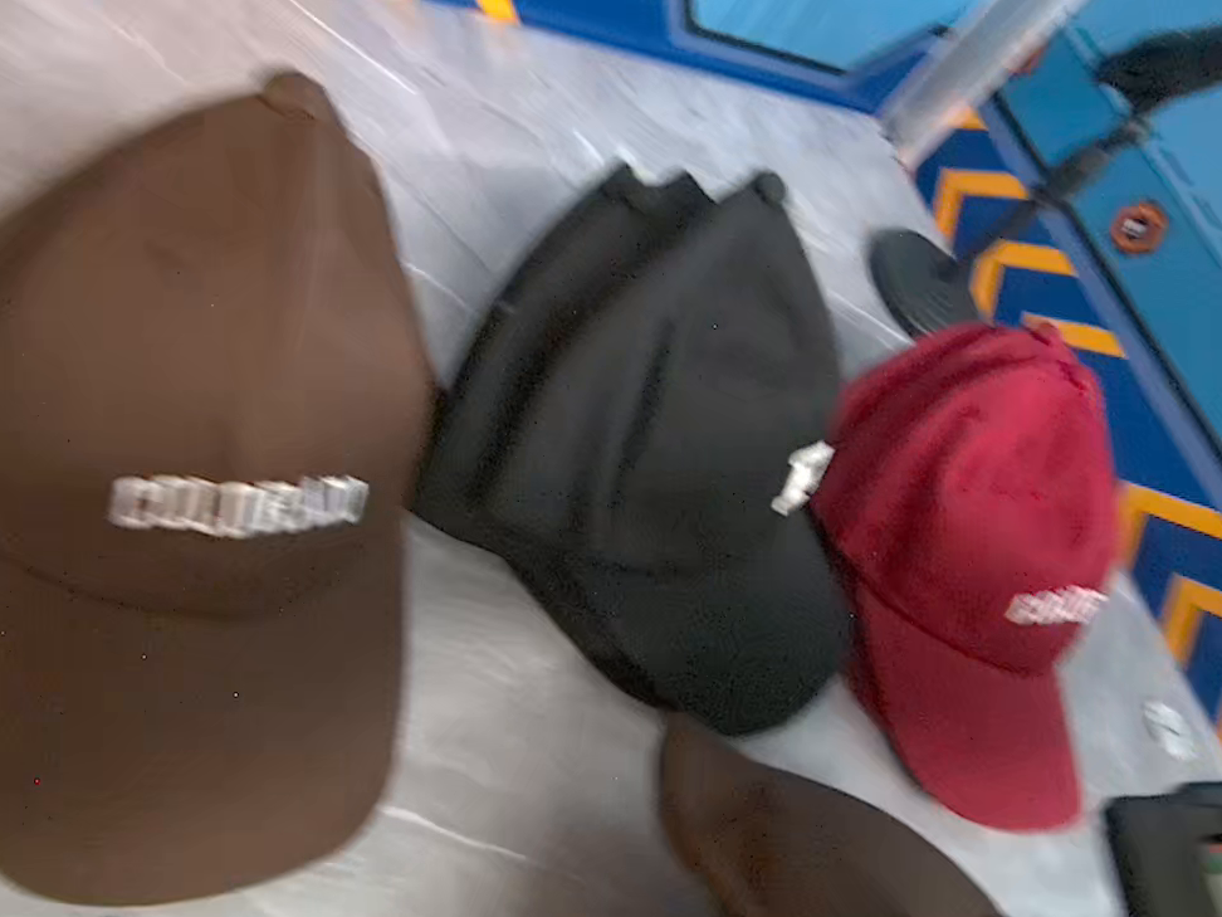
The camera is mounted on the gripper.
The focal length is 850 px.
Assuming x increases rightward, does the red COLORADO cap located at (x=967, y=492) have a smaller x-coordinate than the image's centre pixel?
no

If the red COLORADO cap located at (x=967, y=492) and the brown COLORADO baseball cap located at (x=146, y=388) were towed in a line straight toward the camera, would the brown COLORADO baseball cap located at (x=146, y=388) be in front?
yes

If the black cap located at (x=640, y=482) were slid straight toward the red COLORADO cap located at (x=967, y=492), would it move right or left across the image?
right

Looking at a see-through print of this image from the printed side, is the brown COLORADO baseball cap located at (x=146, y=388) to the right or left of the black cap located at (x=640, y=482)?
left

If you moved straight from the lens to each object at the same pace, which trip, to the red COLORADO cap located at (x=967, y=492) or the brown COLORADO baseball cap located at (x=146, y=388), would be quicker?
the brown COLORADO baseball cap

